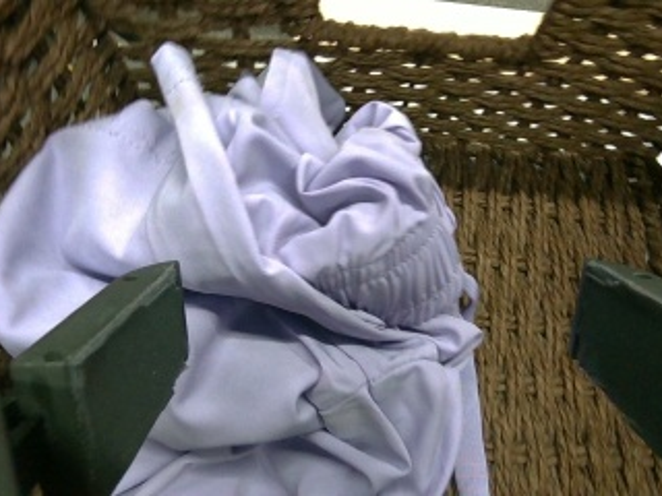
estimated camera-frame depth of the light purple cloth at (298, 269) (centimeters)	11.7
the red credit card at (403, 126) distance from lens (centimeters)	no red credit card in this image
